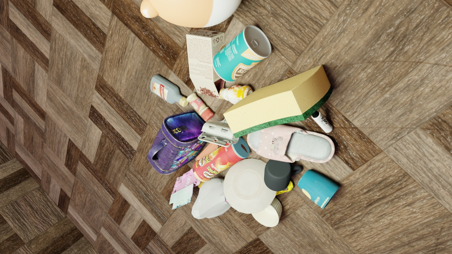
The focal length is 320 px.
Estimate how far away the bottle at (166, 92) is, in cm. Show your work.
Edge pixels: (150, 79), (188, 104)
Physical size: about 16.6 cm
Apparent size = sqrt((188 - 150)^2 + (104 - 79)^2) = 45 px
Distance from the camera = focal length * physical size / apparent size = 320 * 16.6 / 45 = 118.0 cm
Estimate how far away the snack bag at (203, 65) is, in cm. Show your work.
Edge pixels: (207, 30), (202, 94)
Physical size: about 20.5 cm
Apparent size = sqrt((207 - 202)^2 + (94 - 30)^2) = 64 px
Distance from the camera = focal length * physical size / apparent size = 320 * 20.5 / 64 = 102.5 cm
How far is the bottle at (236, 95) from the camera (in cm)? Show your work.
Edge pixels: (221, 98), (252, 89)
Physical size: about 10.3 cm
Apparent size = sqrt((252 - 221)^2 + (98 - 89)^2) = 32 px
Distance from the camera = focal length * physical size / apparent size = 320 * 10.3 / 32 = 103.0 cm
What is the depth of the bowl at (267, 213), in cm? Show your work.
Edge pixels: (256, 220), (280, 203)
Physical size: about 10.9 cm
Apparent size = sqrt((280 - 256)^2 + (220 - 203)^2) = 29 px
Distance from the camera = focal length * physical size / apparent size = 320 * 10.9 / 29 = 120.3 cm
